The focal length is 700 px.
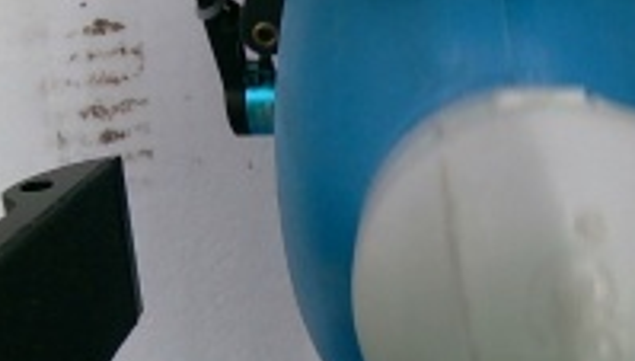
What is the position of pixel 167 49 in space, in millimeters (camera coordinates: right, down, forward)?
(-62, -55, 300)

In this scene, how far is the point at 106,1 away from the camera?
0.300 meters

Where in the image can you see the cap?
(547,311)

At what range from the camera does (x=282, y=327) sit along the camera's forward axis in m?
0.311

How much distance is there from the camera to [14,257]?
0.076m

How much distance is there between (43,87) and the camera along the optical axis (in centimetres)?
30.4

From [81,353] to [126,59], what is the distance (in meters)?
0.229

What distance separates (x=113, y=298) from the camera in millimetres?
99

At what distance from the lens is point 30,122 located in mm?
306

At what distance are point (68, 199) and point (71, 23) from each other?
0.772ft

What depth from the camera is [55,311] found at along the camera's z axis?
0.276ft

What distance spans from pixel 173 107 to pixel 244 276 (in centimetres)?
7.9

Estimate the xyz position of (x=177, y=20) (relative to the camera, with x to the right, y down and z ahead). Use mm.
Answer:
(-58, -67, 299)

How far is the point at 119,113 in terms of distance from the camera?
0.997 ft
